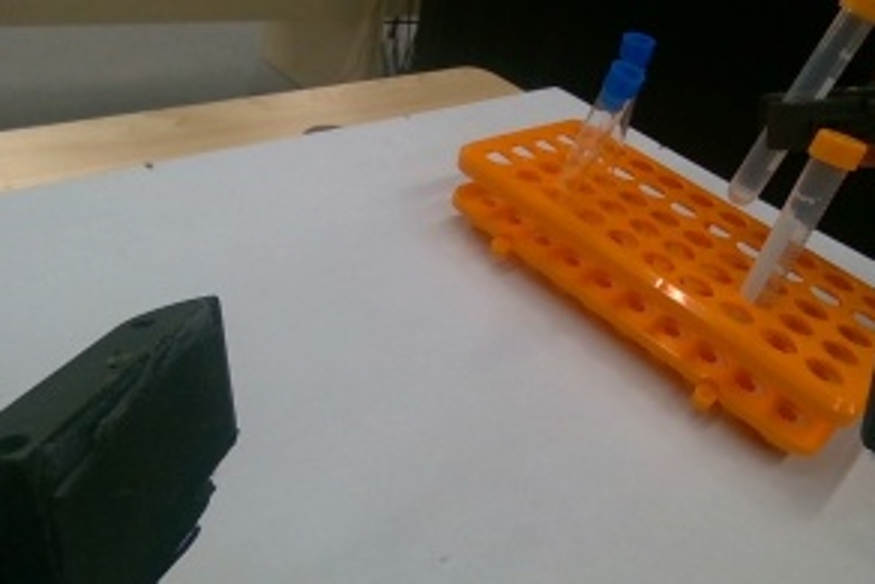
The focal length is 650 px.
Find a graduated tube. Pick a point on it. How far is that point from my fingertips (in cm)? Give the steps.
Where the fingertips would meet: at (536, 319), depth ≈ 11.2 cm
Graduated tube: at (837, 151), depth ≈ 27.6 cm
Forward = object depth − fingertip depth = 27.6 − 11.2 = 16.4 cm
Right of the fingertips ≈ 14.3 cm
Down from the fingertips ≈ -6.9 cm
Straight-line distance = √(forward² + right² + down²) = √(16.4² + 14.3² + (-6.9)²) = 22.8 cm
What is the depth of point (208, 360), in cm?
8.1
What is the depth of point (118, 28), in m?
2.122
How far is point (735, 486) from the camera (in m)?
0.287
